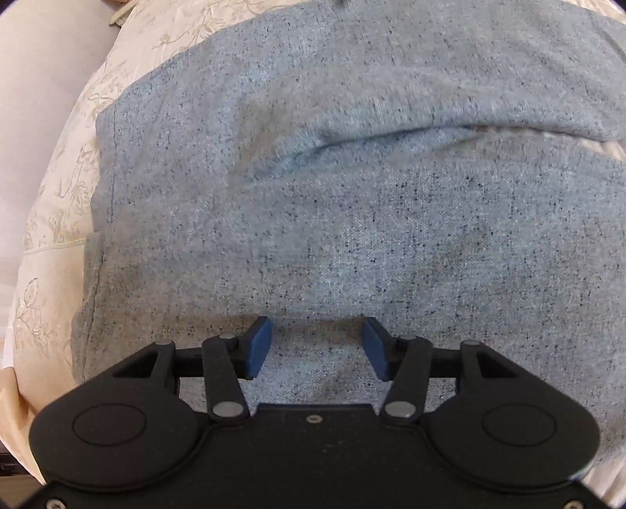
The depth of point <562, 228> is 11 centimetres.
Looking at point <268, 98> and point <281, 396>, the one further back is point <268, 98>.
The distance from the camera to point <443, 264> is 13 centimetres.
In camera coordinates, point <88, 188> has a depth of 23 centimetres.
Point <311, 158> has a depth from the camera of 16 centimetres.
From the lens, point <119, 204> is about 20 centimetres away.
